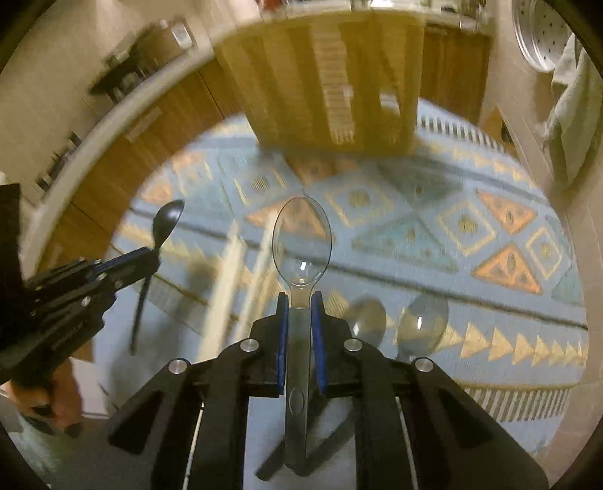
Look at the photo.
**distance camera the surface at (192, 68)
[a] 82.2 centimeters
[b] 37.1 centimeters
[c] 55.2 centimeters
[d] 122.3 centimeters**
[c]

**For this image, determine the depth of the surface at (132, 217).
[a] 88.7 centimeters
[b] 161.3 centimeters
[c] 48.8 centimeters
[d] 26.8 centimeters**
[d]

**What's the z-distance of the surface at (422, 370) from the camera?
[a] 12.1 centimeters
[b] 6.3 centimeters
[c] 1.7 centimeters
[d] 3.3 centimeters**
[b]

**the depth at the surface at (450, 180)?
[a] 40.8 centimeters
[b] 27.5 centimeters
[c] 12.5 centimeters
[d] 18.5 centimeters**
[d]

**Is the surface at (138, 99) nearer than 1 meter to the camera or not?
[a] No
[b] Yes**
[b]

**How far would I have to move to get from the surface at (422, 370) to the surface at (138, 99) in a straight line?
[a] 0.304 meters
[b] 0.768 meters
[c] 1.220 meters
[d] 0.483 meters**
[b]

